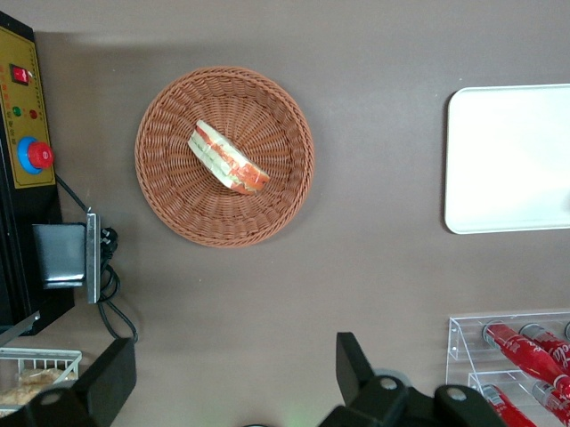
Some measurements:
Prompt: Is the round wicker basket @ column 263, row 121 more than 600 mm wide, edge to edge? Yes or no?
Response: no

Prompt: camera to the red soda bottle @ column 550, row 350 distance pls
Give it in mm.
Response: 601

